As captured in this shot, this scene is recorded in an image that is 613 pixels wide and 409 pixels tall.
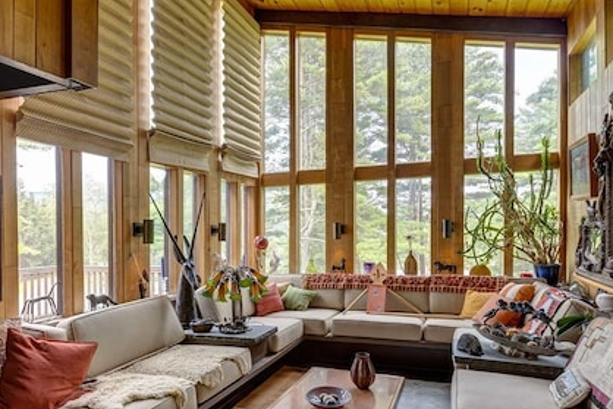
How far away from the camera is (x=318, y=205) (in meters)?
6.25

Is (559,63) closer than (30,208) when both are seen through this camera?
No

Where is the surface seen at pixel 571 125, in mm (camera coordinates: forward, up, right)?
(5249, 816, 2761)

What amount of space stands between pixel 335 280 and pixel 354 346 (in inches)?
40.0

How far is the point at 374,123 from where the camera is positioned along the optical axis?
20.1 feet

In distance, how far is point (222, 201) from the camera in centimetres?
563

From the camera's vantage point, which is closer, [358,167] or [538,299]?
[538,299]

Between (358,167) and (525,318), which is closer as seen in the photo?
(525,318)

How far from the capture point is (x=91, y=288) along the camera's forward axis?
3663 millimetres

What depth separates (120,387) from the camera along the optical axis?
2.54 meters

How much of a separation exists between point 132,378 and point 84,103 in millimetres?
2029

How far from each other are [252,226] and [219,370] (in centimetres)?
338

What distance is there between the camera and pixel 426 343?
14.7 feet

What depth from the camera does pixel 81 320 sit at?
2.84 meters

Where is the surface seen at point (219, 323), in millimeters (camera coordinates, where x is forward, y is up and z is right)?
(4122, -1061, -783)

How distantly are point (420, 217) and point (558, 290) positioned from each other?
6.89ft

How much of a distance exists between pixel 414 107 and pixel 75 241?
4231 millimetres

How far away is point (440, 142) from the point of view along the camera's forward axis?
19.2 feet

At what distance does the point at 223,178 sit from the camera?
5.52 meters

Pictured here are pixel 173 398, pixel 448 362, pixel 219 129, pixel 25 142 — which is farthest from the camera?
pixel 219 129

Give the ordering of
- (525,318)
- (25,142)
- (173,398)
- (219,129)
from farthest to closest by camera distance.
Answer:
(219,129), (525,318), (25,142), (173,398)

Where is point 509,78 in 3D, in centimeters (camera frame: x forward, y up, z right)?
(575, 144, 232)

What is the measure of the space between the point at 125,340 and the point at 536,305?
11.0 feet
